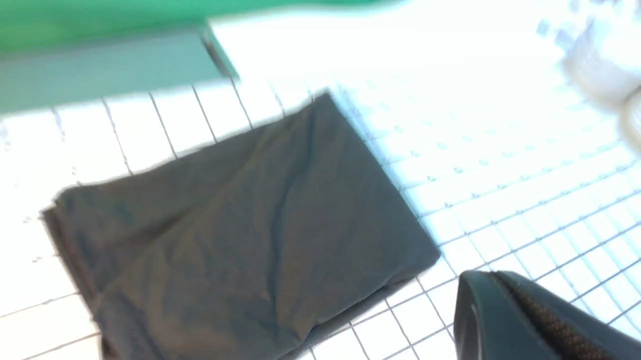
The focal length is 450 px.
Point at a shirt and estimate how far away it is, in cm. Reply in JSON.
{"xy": [240, 235], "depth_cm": 42.2}
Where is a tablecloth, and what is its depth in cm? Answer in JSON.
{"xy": [501, 175], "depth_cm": 61.6}
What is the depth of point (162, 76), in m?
0.533
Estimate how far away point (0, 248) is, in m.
0.386
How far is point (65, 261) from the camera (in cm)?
39.3
